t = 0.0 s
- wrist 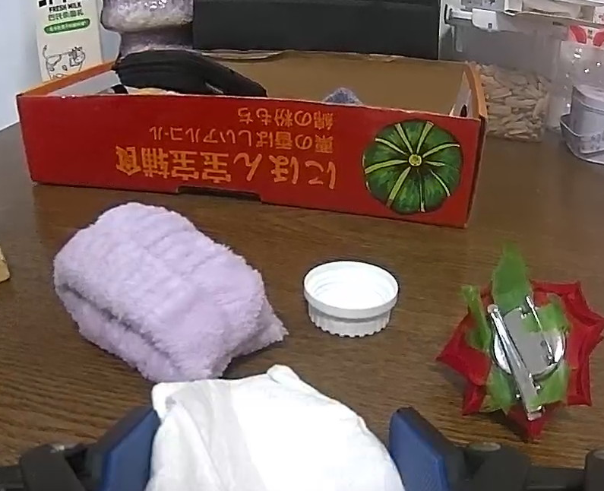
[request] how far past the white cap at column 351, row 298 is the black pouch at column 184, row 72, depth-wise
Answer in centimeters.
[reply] 14.2
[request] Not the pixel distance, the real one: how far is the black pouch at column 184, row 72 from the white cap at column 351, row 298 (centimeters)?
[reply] 22.6
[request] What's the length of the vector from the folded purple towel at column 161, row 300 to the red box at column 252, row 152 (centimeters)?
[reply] 17.1
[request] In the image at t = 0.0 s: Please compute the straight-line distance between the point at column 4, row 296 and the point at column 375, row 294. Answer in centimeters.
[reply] 18.4
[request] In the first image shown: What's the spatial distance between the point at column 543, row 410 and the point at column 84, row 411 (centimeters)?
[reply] 16.4
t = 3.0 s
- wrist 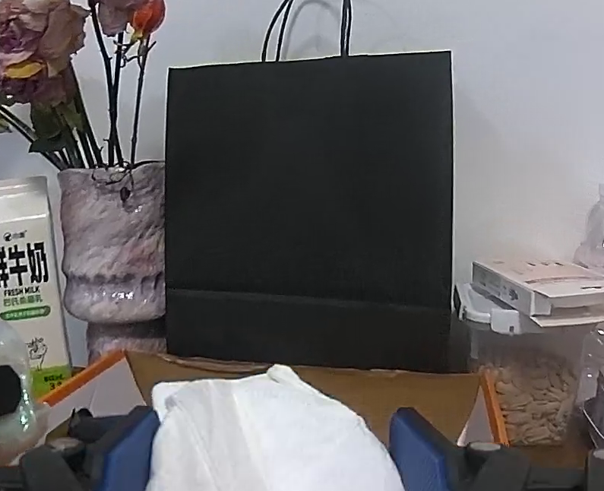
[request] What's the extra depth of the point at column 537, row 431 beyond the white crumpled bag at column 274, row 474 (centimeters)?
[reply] 31.6
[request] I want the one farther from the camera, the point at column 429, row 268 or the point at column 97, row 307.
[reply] point at column 97, row 307
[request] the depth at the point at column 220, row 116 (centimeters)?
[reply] 47.0
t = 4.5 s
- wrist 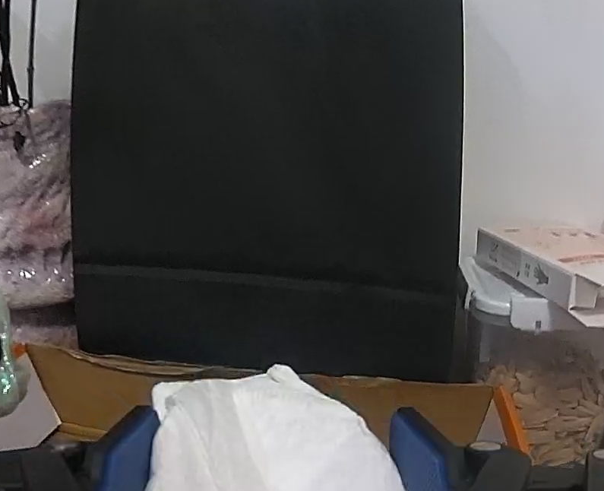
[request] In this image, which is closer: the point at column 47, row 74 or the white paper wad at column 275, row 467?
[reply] white paper wad at column 275, row 467
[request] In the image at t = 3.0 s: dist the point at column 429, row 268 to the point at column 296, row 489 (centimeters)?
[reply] 33.1
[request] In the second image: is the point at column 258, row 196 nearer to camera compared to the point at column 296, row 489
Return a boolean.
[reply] false
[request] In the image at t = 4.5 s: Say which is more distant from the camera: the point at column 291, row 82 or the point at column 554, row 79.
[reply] point at column 554, row 79
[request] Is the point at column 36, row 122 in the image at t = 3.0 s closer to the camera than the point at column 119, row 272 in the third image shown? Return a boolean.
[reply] false
